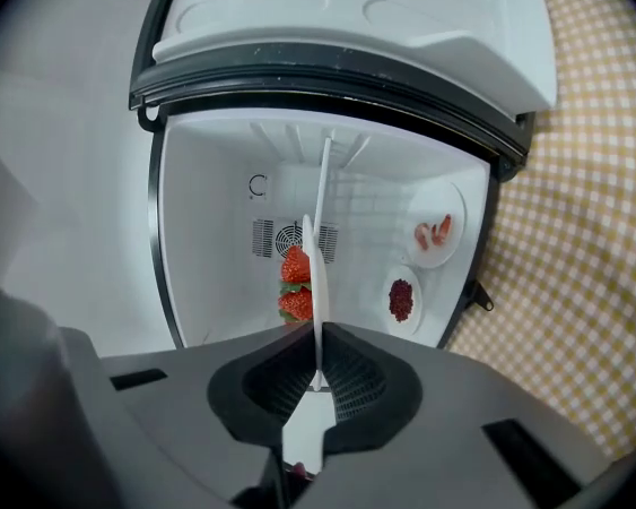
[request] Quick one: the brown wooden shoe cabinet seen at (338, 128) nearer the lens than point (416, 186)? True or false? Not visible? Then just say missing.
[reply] missing
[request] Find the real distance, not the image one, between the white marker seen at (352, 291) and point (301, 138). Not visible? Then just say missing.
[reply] missing
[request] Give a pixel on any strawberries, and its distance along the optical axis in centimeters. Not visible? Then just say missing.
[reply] (294, 284), 15.0 centimeters
